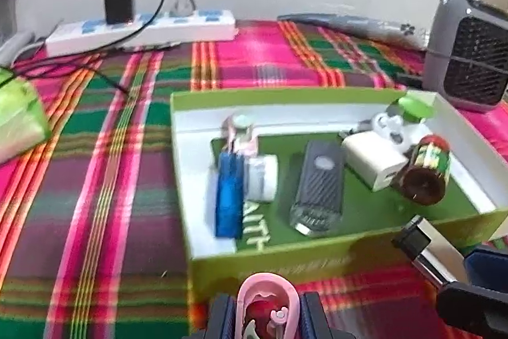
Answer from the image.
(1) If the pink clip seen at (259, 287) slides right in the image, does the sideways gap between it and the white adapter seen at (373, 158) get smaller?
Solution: yes
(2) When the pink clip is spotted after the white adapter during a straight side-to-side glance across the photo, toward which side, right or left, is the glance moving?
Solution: left
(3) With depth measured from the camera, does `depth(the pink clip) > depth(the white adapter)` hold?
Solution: no
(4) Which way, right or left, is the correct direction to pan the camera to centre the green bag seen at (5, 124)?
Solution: left
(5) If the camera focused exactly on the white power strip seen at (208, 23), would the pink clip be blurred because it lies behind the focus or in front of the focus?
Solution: in front of the focus
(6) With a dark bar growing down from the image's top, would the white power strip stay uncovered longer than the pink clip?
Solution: no
